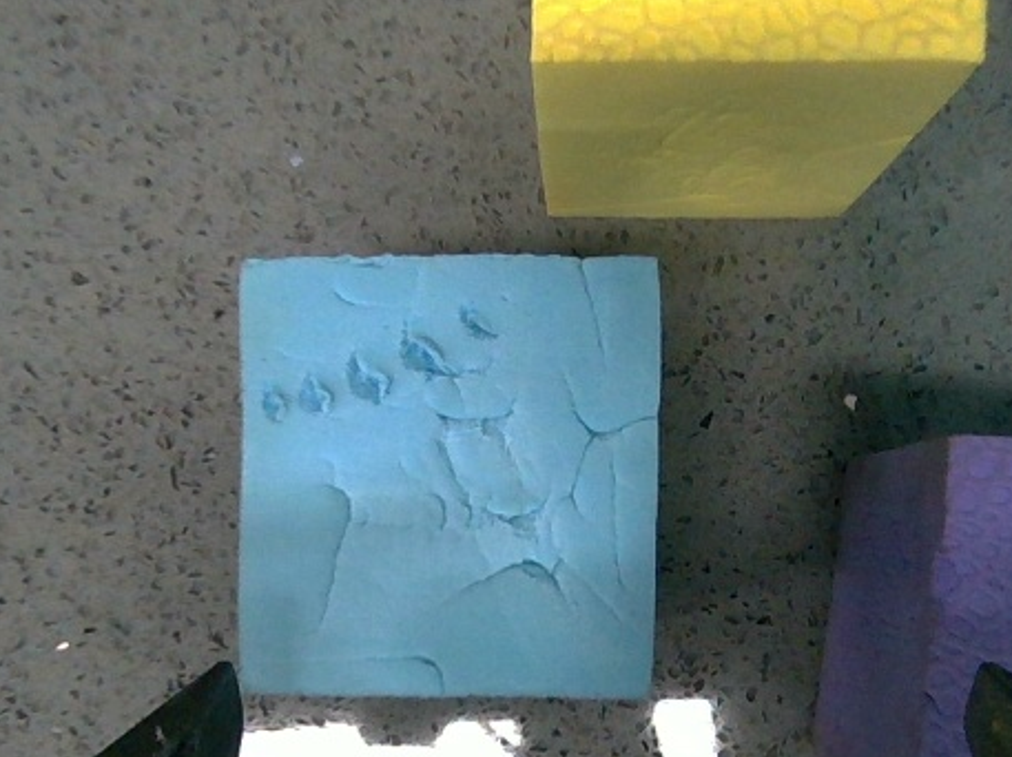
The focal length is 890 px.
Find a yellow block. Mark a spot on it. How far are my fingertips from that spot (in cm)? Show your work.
Where the fingertips would meet: at (584, 687), depth ≈ 10.0 cm
Yellow block: at (718, 80), depth ≈ 11.4 cm
Ahead = object depth − fingertip depth = 11.4 − 10.0 = 1.4 cm
Right of the fingertips ≈ 1.9 cm
Down from the fingertips ≈ -7.6 cm
Total distance = √(ahead² + right² + down²) = √(1.4² + 1.9² + (-7.6)²) = 8.0 cm
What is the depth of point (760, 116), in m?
0.124
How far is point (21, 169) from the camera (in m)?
0.176
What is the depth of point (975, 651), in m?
0.110
